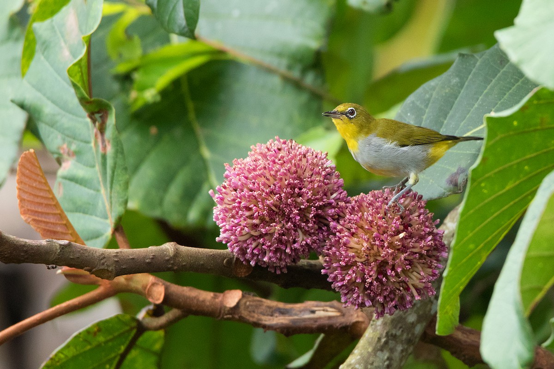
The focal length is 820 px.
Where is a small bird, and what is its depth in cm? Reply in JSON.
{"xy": [391, 145], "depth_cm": 52.0}
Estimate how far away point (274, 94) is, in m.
0.707
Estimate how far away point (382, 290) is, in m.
0.429
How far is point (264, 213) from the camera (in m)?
0.436
